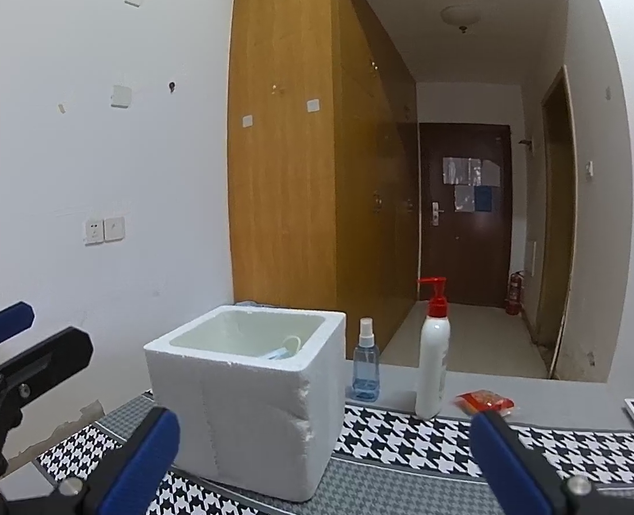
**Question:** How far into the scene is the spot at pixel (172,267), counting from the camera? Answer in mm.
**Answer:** 1452

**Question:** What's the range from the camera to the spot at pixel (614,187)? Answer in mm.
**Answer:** 1107

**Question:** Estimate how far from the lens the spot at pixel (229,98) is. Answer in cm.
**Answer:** 171

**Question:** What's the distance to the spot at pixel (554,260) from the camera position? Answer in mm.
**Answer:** 2343

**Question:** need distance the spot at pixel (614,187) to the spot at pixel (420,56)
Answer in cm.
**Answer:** 246

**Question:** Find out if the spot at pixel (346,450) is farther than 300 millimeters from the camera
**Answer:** Yes

